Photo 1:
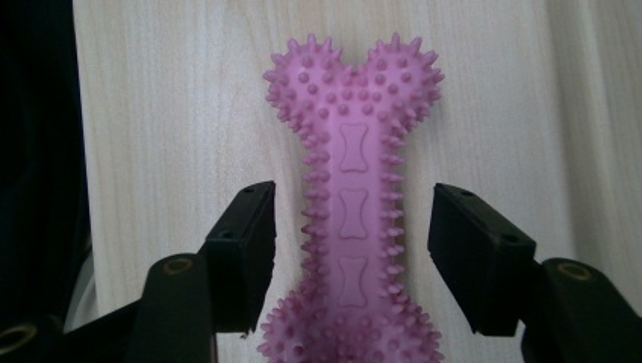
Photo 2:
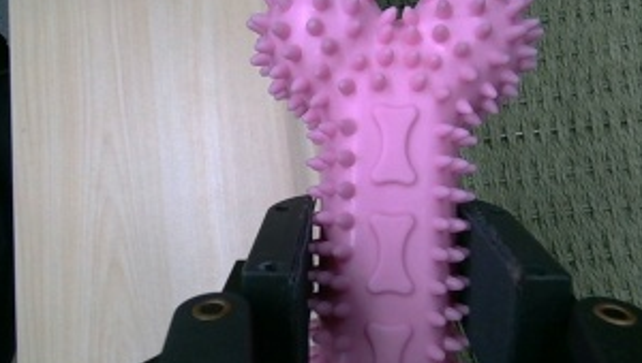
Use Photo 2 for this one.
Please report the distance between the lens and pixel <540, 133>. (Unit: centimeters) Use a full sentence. As far as I can tell, pixel <540, 133> is 28cm from the camera.
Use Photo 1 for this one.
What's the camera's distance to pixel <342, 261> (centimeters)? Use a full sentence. The distance between the lens and pixel <342, 261> is 10cm.
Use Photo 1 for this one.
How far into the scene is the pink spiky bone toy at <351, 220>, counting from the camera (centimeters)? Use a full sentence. From where the picture was taken, the pink spiky bone toy at <351, 220> is about 10cm away.
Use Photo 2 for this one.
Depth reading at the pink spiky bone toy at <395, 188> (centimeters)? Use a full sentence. The pink spiky bone toy at <395, 188> has a depth from the camera of 7cm.
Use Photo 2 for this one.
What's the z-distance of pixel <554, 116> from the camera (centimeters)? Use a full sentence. Along the camera's viewing axis, pixel <554, 116> is 28cm out.
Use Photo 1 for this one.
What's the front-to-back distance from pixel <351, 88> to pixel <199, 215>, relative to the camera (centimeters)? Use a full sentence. Taking pixel <351, 88> as the reference, pixel <199, 215> is farther away by 3cm.
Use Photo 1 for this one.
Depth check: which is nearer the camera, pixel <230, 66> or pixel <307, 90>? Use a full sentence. Looking at pixel <230, 66> and pixel <307, 90>, what sits nearer the lens is pixel <307, 90>.
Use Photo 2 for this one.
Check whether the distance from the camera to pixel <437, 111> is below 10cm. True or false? True
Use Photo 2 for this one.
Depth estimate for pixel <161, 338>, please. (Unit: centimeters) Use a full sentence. Pixel <161, 338> sits 29cm from the camera.
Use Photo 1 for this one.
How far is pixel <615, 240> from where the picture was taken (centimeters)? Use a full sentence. Pixel <615, 240> lies at roughly 12cm from the camera.
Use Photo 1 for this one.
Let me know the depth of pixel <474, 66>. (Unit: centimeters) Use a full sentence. Measured from the camera, pixel <474, 66> is 13cm away.
